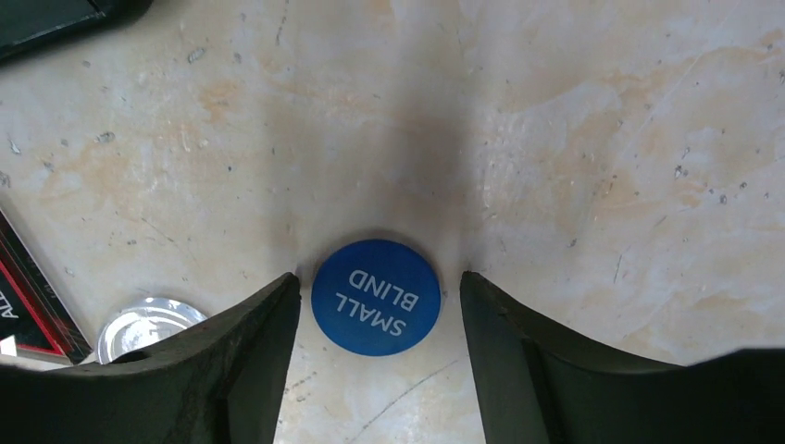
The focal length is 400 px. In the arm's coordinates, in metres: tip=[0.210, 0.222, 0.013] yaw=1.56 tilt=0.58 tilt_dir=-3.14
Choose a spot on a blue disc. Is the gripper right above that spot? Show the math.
Blue disc: pixel (374, 295)
Going straight down, the gripper lands at: (382, 279)
Gap right in the image ≈ -0.002 m
Gap up in the image ≈ -0.006 m
Image right, in the arm's axes = (cos(yaw), sin(yaw)) = (cos(1.56), sin(1.56)) = (0.011, 1.000)
Image up, in the arm's axes = (-sin(yaw), cos(yaw)) = (-1.000, 0.011)
Move = gap right × image right + gap up × image up = -0.002 × (0.011, 1.000) + (-0.006) × (-1.000, 0.011) = (0.006, -0.002) m
Goal = tip + move = (0.210, 0.222) + (0.006, -0.002) = (0.216, 0.220) m
Distance to move = √(0.006² + (-0.002)²) = 0.006 m
Lined up (within 0.02 m)? 0.006 < 0.02, so yes
